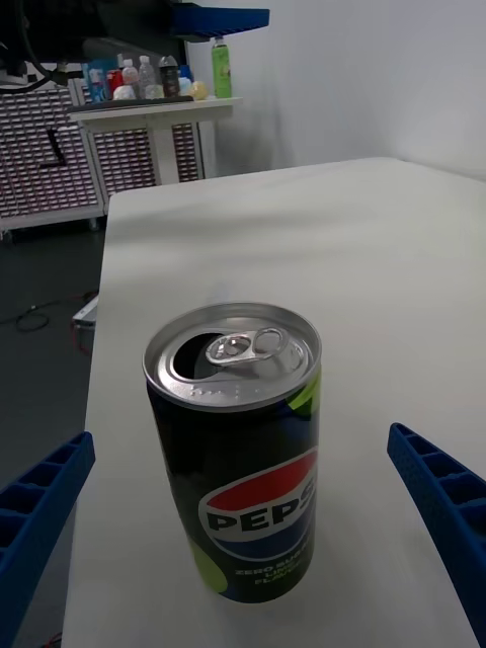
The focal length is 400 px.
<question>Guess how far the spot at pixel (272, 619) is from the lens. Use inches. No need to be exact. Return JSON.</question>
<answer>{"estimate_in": 6}</answer>
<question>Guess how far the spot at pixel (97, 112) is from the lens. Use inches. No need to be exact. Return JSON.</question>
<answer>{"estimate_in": 50}</answer>
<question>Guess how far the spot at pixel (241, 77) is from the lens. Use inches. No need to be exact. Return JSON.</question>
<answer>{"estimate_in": 70}</answer>
